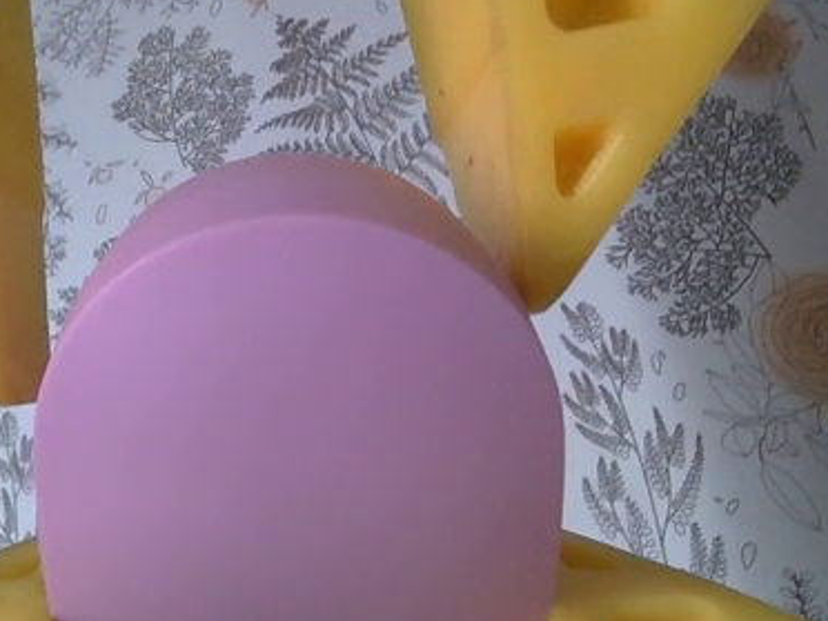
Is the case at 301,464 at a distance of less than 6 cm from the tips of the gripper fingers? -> Yep
